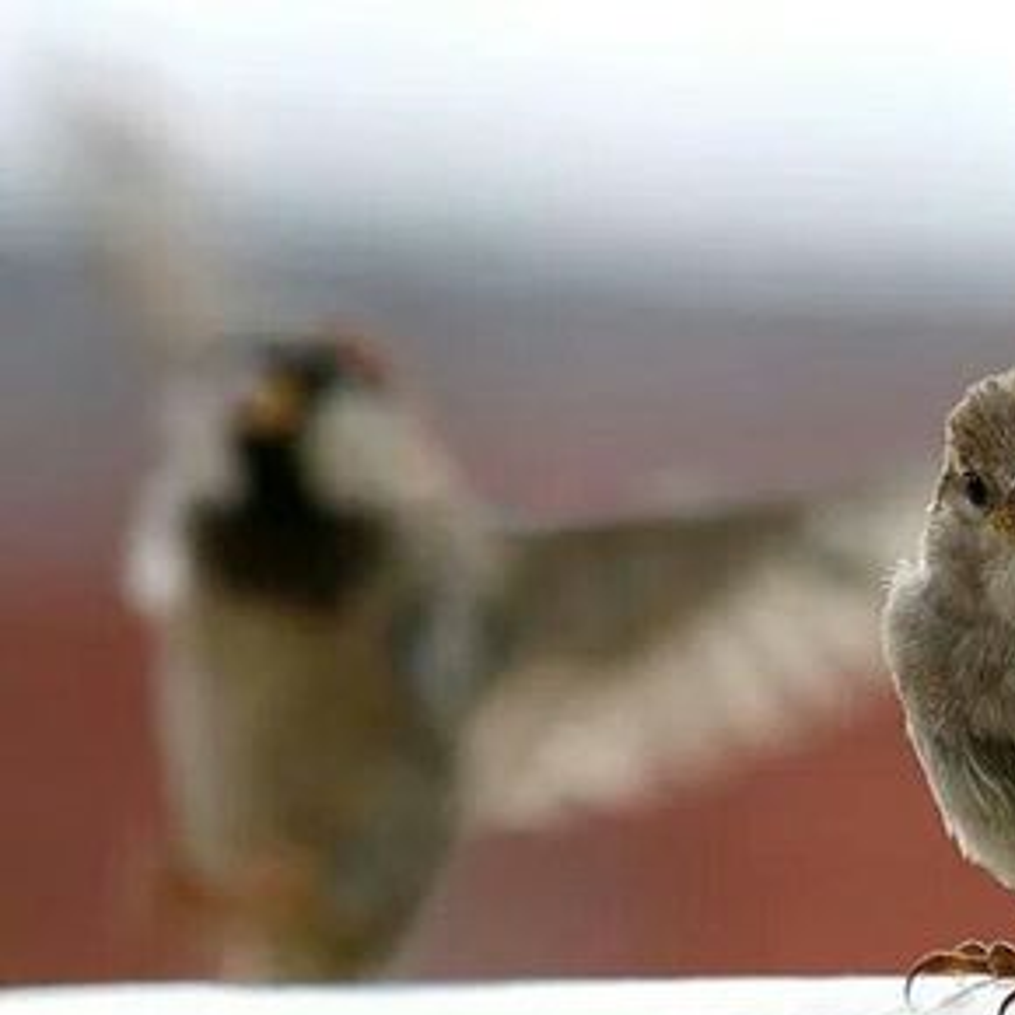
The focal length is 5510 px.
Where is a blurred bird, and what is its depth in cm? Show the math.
Pixel: (425, 617)
Endpoints: (141, 502), (782, 743)
Span in pixels = √((782 - 141)² + (743 - 502)²) = 685 px
True span ≈ 10.0 cm
Depth = focal length · true span / span in pixels = 5510 · 10.0 / 685 = 80.4 cm
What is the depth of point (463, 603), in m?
0.795
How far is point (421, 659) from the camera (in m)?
0.804
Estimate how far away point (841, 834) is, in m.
1.060
